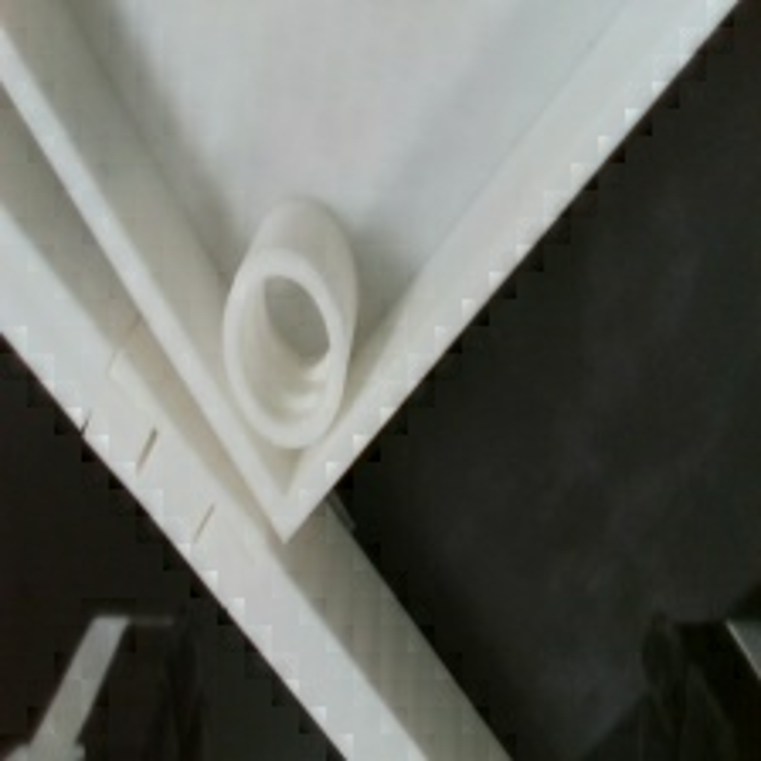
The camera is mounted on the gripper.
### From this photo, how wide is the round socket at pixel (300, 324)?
Looks like 3.3 centimetres.

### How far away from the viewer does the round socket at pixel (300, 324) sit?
16.2 centimetres, roughly.

